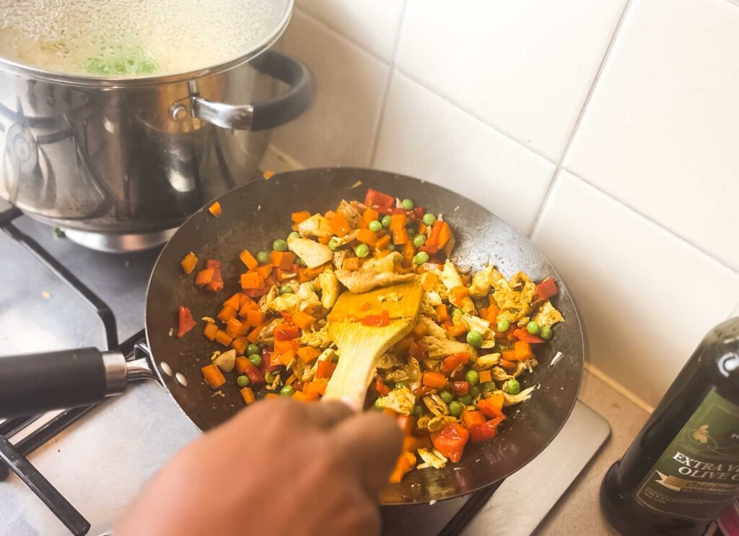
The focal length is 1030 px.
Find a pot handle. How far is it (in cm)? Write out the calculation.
Position in the image: (258, 109)
Edge pixels: (176, 120), (312, 80)
Size in the image = sqrt((312 - 176)^2 + (120 - 80)^2) = 142 px
Real size: about 9.8 cm
Depth = focal length * real size / size in the image = 1030 * 9.8 / 142 = 71.1 cm
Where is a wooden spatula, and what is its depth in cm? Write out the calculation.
Position in the image: (367, 336)
Edge pixels: (330, 399), (403, 283)
Size in the image = sqrt((403 - 330)^2 + (399 - 283)^2) = 137 px
Real size: about 9.2 cm
Depth = focal length * real size / size in the image = 1030 * 9.2 / 137 = 69.2 cm
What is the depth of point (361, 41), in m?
0.801
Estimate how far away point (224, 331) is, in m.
0.733
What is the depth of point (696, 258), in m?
0.692
